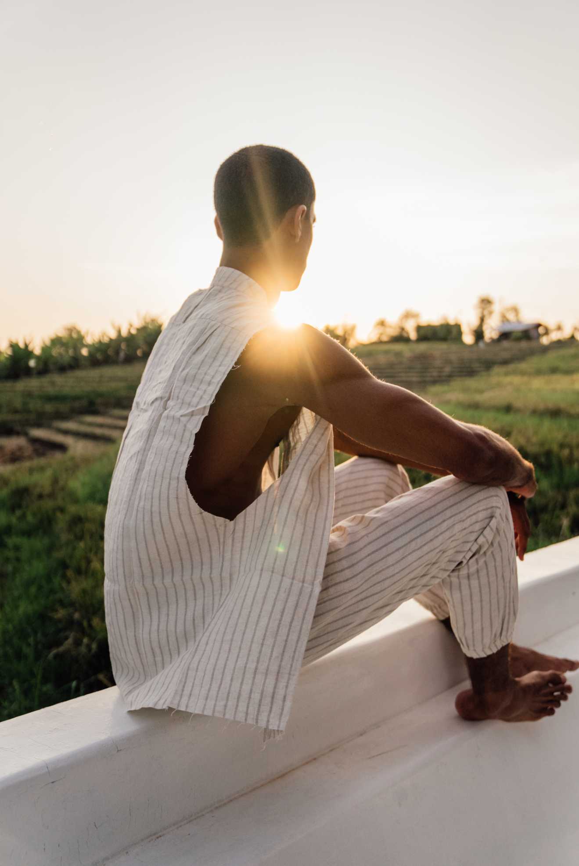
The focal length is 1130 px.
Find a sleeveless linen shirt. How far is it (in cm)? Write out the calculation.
Pixel: (201, 561)
Endpoints: (215, 273), (215, 713)
Apparent size = 713 - 273 = 440 px
Actual size: about 69.0 cm
Depth = focal length * actual size / apparent size = 1130 * 69.0 / 440 = 177.2 cm
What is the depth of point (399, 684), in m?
2.170
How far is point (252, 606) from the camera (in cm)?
171.5
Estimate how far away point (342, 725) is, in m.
2.056
